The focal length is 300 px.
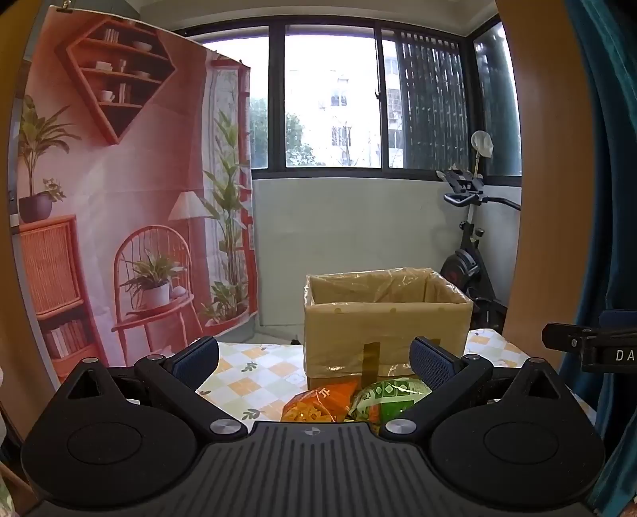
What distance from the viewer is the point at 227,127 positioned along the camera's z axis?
1355 millimetres

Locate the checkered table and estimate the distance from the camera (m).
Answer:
(247,370), 0.655 m

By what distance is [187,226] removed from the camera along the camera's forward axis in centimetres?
121.4

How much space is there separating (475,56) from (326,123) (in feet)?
4.581

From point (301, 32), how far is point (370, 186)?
1.301 metres

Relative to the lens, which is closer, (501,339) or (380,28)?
(501,339)

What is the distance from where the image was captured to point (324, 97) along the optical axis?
1811 millimetres

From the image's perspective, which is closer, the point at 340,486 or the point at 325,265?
the point at 340,486

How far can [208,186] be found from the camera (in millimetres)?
1304

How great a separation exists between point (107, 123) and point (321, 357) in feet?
3.386

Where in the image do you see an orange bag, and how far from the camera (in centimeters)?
(319,401), 40.2 centimeters

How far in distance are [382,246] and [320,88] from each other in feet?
3.867

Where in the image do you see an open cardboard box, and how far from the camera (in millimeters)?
[382,329], 470 millimeters

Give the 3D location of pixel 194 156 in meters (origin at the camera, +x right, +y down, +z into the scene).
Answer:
(-0.540, -0.506, 1.195)

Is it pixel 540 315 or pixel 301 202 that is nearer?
pixel 540 315

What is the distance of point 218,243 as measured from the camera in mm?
1411

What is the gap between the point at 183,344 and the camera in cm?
123.5

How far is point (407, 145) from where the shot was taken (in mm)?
1921

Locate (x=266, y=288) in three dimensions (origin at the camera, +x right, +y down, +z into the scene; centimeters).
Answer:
(-31.7, 12.2, 194.0)

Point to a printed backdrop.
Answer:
[119, 199]

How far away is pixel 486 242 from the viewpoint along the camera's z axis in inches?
67.04
